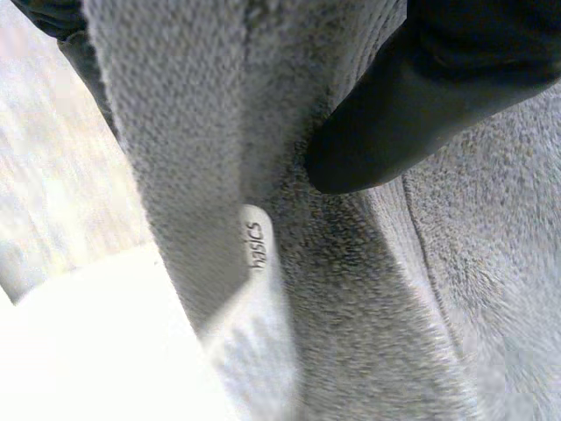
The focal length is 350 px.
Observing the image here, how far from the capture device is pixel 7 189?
0.567 m

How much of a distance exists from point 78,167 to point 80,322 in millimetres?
262

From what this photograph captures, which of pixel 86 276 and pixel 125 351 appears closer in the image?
pixel 125 351

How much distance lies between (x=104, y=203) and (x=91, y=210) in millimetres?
25

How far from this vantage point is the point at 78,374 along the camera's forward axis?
0.436 m

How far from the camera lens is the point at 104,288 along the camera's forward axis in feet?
1.940

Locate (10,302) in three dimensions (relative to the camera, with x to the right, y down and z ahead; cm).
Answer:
(-47.8, 15.6, 60.1)

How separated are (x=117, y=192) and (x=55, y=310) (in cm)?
22.3

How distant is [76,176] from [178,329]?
33.8 cm

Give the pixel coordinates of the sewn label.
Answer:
(255, 246)

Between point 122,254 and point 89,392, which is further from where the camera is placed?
point 122,254

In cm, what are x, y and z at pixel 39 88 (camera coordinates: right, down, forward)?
(-38.3, -19.9, 54.1)

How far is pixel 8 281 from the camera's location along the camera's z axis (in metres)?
0.612

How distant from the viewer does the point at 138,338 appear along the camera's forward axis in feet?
1.551

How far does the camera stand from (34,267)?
0.624m

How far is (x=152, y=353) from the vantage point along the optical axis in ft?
1.453

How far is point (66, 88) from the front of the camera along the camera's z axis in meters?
0.555

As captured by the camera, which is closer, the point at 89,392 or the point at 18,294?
the point at 89,392
